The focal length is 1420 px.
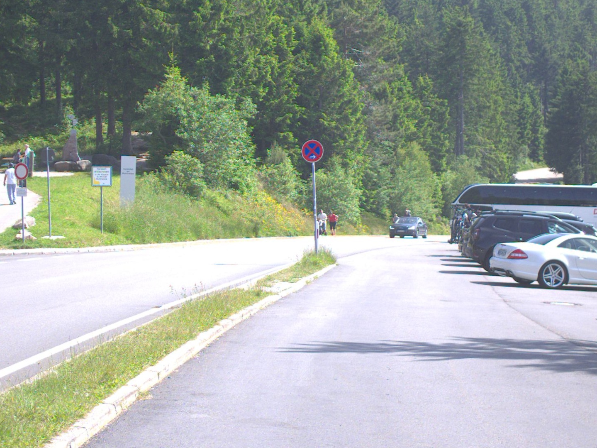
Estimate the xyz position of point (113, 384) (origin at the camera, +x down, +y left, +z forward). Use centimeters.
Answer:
(119, 138, 1062)

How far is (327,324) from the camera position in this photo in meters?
19.2

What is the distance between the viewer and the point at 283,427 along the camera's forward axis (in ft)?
32.0

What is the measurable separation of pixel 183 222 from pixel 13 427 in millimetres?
56832

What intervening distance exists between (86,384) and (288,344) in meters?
5.17

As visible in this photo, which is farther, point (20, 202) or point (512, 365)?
point (20, 202)

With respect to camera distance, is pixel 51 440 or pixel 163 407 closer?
pixel 51 440

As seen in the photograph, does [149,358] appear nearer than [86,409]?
No

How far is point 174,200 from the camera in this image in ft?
226

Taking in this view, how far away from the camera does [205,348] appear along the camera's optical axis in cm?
1433

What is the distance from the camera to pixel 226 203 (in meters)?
76.9

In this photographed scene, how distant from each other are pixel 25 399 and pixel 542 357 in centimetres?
700

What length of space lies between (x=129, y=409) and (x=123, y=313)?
952 cm

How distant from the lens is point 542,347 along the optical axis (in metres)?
16.4

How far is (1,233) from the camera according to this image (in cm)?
5121

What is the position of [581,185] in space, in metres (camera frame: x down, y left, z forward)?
(-2.14, -15.80, 79.84)

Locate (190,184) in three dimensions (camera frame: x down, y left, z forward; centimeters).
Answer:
(-207, 578, 7606)

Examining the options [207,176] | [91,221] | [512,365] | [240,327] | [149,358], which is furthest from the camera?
[207,176]

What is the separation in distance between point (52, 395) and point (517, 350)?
23.6ft

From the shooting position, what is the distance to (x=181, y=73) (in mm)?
78755

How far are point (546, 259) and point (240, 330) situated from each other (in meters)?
16.4

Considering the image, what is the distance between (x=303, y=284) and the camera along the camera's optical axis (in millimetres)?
28926

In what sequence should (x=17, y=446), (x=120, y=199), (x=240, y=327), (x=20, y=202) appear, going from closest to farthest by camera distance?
(x=17, y=446) < (x=240, y=327) < (x=20, y=202) < (x=120, y=199)
